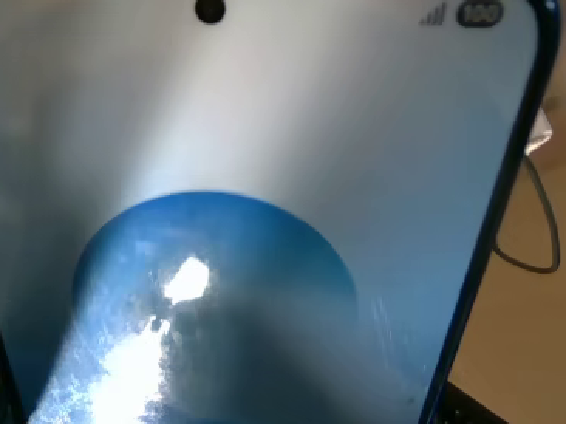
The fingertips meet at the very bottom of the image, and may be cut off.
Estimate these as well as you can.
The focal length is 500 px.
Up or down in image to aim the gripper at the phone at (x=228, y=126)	Up
